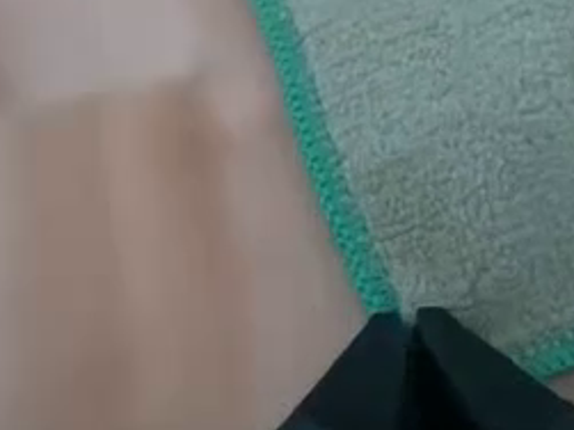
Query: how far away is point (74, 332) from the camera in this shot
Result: 12.1 centimetres
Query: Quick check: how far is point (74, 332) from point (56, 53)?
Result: 4.9 centimetres
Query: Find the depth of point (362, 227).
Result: 11.3 centimetres
